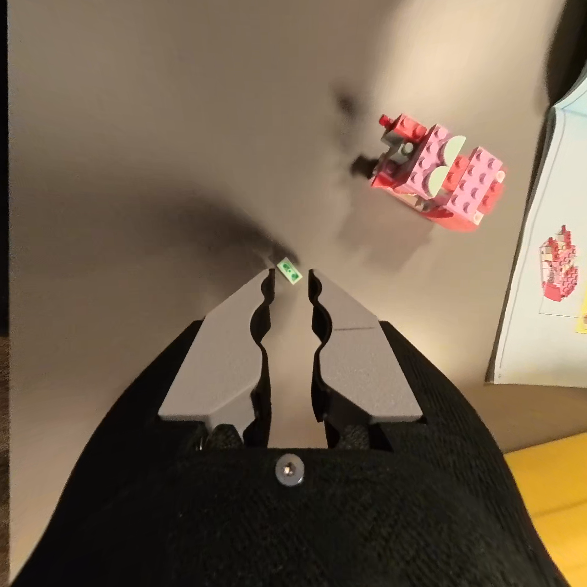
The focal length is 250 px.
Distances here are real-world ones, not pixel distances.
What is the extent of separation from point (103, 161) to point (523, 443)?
0.358m

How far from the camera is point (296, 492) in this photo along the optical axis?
0.047 m

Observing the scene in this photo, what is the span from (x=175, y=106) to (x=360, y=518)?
185 mm

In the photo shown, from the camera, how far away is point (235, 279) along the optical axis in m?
0.155

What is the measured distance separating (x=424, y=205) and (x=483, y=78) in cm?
9.4

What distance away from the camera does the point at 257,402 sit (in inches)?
2.87

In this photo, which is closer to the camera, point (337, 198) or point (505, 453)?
point (337, 198)

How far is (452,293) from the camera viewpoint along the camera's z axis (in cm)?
17.9

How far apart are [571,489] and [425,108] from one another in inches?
10.37

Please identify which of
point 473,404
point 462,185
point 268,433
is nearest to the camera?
point 462,185

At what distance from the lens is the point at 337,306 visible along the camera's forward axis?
104 millimetres

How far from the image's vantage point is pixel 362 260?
166 millimetres

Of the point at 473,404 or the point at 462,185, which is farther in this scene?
the point at 473,404

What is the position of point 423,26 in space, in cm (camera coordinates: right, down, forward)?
(7.7, -15.8, 15.0)

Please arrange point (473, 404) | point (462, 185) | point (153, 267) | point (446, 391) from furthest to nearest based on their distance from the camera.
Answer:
point (473, 404)
point (153, 267)
point (462, 185)
point (446, 391)

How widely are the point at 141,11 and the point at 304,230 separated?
13.7 centimetres

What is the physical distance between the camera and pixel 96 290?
5.67 inches

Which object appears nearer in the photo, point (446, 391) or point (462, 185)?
point (446, 391)

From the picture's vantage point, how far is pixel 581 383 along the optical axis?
20.8 cm

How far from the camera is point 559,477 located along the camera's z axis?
0.579 feet

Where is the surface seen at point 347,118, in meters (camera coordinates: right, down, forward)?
(0.032, -0.105, 0.151)

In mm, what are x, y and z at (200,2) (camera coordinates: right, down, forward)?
(-48, -151, 132)
